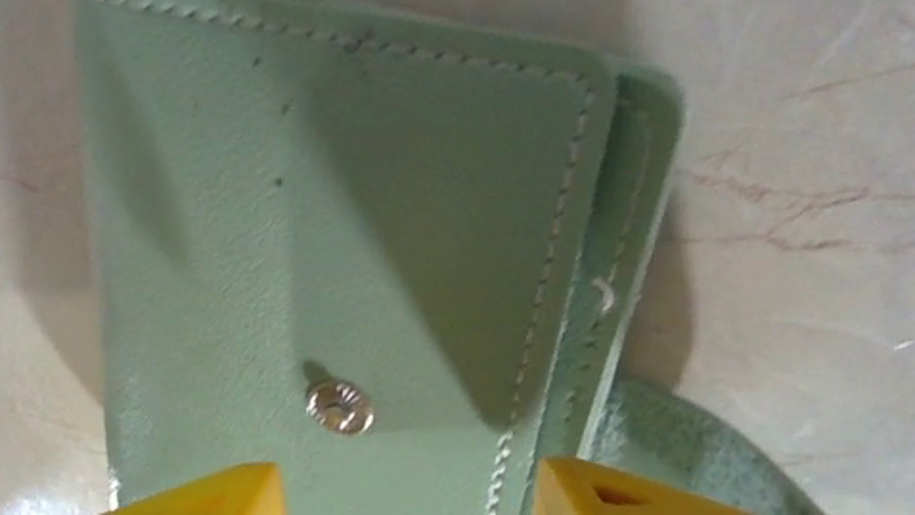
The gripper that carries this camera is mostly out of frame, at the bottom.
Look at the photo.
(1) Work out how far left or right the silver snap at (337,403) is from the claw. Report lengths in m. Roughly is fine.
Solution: 0.01 metres to the left
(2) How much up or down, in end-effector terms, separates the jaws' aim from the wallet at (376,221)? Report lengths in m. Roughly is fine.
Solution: 0.03 metres up
